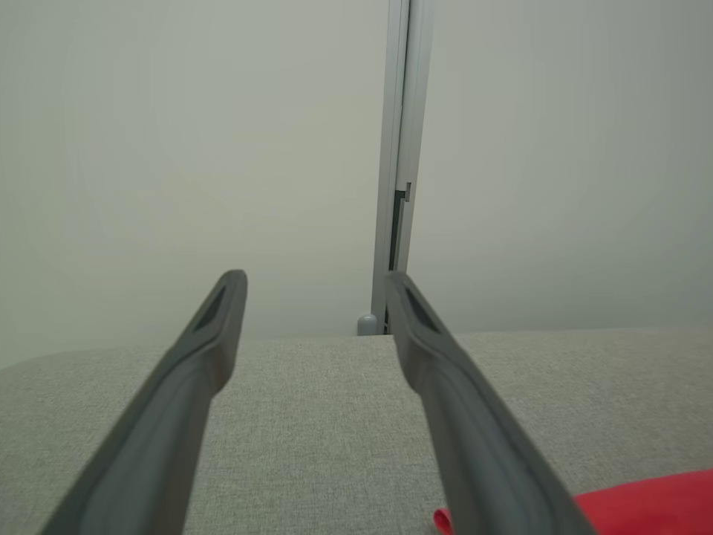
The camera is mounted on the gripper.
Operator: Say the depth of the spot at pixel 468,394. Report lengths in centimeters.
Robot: 7.1
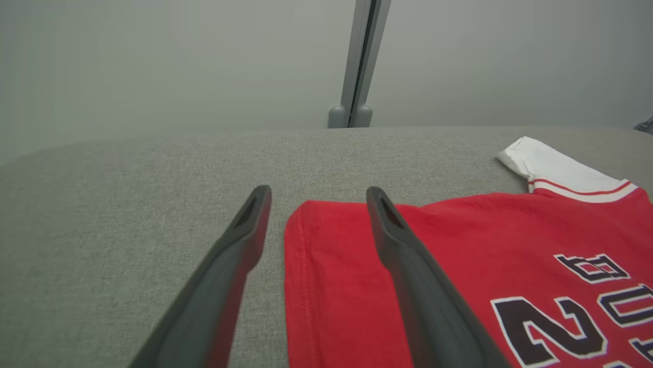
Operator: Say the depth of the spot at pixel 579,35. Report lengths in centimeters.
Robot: 54.0
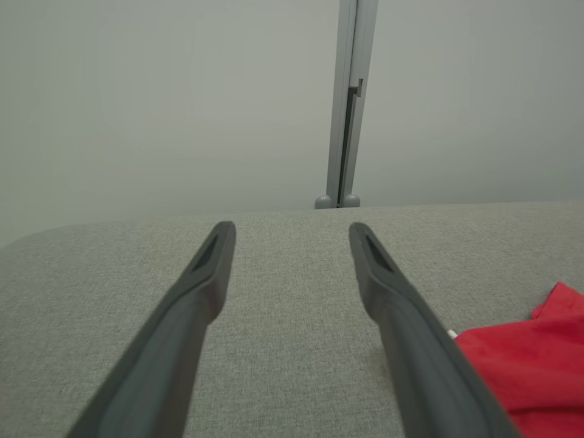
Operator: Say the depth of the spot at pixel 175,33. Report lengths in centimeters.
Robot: 52.3
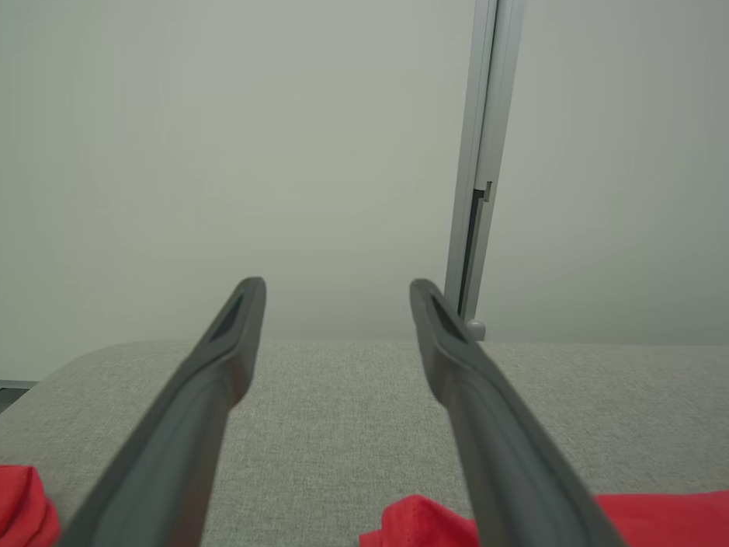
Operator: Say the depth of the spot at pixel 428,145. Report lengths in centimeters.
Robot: 61.3
